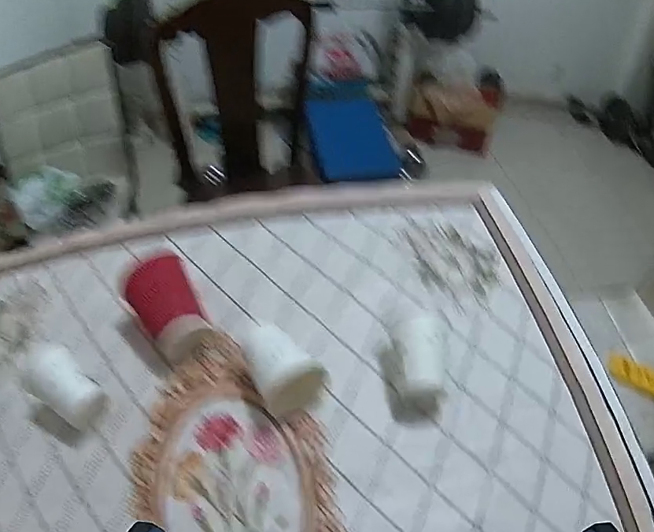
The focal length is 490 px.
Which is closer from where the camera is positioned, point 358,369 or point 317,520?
point 317,520

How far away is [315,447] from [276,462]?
0.045 m

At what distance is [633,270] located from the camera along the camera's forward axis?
1.763 m

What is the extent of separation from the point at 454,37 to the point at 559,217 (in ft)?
2.997

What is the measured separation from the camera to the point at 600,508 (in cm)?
42.2

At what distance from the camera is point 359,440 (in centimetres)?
48.5

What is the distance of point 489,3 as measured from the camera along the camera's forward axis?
219.4 cm

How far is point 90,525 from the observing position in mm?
410

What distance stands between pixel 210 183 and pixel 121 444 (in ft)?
3.221

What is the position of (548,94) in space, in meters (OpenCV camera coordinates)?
(1.301, -1.131, 2.651)

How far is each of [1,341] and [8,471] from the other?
7.97 inches

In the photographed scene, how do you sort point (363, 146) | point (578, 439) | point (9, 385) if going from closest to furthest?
point (578, 439)
point (9, 385)
point (363, 146)

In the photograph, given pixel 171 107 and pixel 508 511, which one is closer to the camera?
pixel 508 511

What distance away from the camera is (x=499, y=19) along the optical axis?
2.267 metres

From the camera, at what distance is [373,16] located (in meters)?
2.197

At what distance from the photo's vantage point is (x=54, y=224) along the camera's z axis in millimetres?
1188

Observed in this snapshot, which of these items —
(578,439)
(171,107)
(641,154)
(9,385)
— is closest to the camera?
(578,439)

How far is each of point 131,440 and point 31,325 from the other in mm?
257

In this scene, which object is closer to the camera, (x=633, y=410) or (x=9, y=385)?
(x=9, y=385)

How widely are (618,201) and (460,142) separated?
848 mm

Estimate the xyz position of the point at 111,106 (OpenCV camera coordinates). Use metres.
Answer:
(-0.608, -0.485, 1.242)

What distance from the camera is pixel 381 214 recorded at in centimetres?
73.9

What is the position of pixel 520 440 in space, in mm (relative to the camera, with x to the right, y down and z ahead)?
(216, 188, 483)
